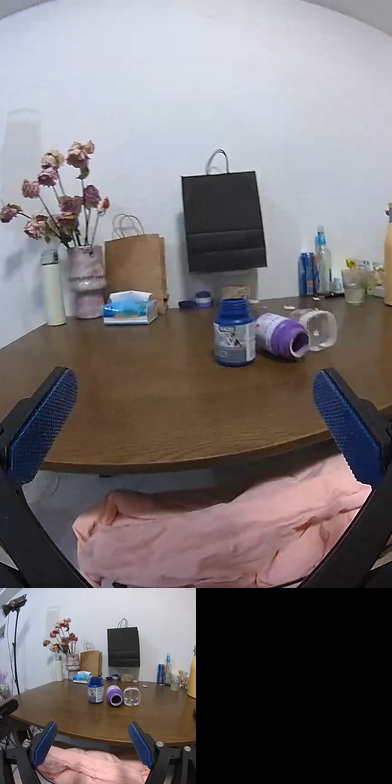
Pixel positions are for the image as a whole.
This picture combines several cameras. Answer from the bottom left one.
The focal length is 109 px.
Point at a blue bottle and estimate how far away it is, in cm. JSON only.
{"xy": [95, 690], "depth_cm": 40.4}
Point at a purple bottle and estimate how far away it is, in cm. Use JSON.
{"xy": [114, 696], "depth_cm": 38.3}
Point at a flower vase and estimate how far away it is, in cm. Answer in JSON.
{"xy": [72, 666], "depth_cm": 93.5}
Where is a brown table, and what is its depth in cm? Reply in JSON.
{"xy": [156, 714], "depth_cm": 31.2}
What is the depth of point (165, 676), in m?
0.761
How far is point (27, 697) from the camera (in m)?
0.499
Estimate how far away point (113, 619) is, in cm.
80.7
